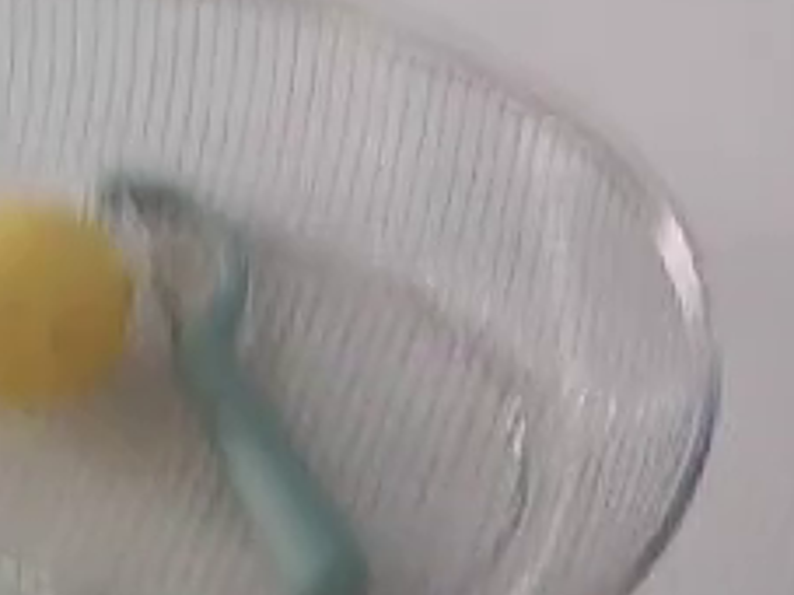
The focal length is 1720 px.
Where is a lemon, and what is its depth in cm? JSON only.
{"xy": [19, 285], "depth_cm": 47.5}
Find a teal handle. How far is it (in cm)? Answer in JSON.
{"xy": [299, 523], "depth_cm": 48.2}
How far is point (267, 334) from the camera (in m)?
0.537
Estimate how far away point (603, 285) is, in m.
0.496
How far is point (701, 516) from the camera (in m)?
0.501
